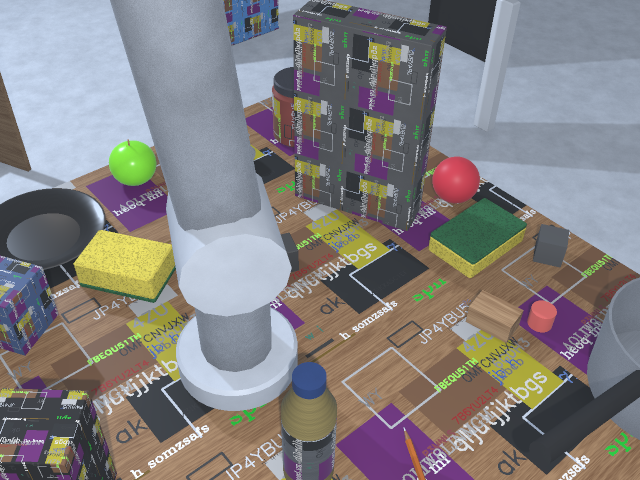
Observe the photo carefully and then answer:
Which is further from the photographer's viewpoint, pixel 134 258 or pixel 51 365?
pixel 134 258

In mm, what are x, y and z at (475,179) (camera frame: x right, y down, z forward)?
(216, -84, 994)

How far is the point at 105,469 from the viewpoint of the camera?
674mm

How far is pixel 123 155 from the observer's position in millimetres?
1010

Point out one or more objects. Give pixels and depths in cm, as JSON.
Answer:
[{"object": "bottle", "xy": [308, 425], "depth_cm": 62.7}, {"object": "block", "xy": [494, 316], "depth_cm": 83.7}]

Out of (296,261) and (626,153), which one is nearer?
(296,261)

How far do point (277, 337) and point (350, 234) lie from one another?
23.3cm

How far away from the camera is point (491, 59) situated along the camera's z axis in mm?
2134

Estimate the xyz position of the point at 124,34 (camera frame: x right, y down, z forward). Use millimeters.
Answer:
(-140, -147, 512)

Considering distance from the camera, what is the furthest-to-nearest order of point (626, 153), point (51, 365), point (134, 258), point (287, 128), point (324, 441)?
point (626, 153) → point (287, 128) → point (134, 258) → point (51, 365) → point (324, 441)

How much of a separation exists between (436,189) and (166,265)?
1.277 feet

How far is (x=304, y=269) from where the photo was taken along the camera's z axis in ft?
3.047

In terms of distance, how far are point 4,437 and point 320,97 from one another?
53.8cm

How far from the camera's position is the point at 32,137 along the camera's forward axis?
7.293 ft

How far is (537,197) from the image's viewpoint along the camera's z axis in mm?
2041

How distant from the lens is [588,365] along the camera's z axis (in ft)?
2.670

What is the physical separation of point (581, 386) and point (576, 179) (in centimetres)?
142.8

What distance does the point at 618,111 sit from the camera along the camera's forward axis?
93.85 inches
